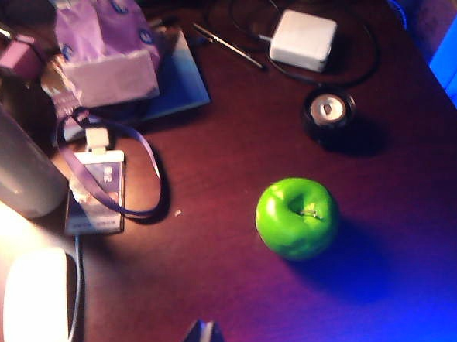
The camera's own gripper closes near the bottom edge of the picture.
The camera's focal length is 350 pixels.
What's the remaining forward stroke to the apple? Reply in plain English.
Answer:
Roughly 19.7 cm ahead of the tips.
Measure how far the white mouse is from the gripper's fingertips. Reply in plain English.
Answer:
The white mouse is 32.2 cm away.
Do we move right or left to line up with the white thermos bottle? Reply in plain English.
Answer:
Left!
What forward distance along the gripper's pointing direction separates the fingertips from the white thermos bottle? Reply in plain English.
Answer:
23.9 cm from the fingertips.
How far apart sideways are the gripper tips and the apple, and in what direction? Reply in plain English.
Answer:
For the apple: 5.9 cm to the right.
